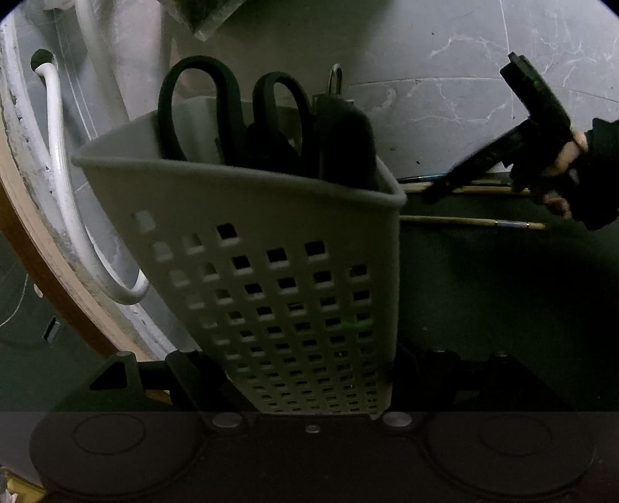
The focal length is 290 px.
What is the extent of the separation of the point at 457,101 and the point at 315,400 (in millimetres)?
405

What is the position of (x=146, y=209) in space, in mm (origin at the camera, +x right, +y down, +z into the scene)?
(-42, -16, 63)

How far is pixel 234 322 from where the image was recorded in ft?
0.294

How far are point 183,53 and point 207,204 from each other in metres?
0.339

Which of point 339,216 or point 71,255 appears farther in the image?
point 71,255

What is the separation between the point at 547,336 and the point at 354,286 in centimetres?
19.7

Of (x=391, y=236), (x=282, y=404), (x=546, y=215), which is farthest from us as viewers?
(x=546, y=215)

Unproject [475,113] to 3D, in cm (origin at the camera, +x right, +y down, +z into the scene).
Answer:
(22.7, -22.8, 32.9)

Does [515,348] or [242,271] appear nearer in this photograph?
[242,271]

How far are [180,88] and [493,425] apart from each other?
0.407 metres

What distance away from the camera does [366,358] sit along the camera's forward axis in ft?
0.338

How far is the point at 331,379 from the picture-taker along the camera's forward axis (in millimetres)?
110

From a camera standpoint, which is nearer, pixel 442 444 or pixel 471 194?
pixel 442 444

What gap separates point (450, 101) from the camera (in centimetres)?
32.2

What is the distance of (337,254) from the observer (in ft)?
0.246

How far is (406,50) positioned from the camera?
27.7 cm

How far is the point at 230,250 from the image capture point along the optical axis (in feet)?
0.239

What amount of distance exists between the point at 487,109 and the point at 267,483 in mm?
465

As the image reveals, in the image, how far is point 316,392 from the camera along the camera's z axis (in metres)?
0.116

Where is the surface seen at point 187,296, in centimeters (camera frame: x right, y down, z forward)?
(-3.9, 0.7, 8.2)

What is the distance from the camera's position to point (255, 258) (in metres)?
0.075

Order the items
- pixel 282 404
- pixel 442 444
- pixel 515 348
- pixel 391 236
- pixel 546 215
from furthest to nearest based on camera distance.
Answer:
pixel 546 215 > pixel 515 348 > pixel 282 404 > pixel 391 236 > pixel 442 444

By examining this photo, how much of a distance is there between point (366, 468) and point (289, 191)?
0.193ft
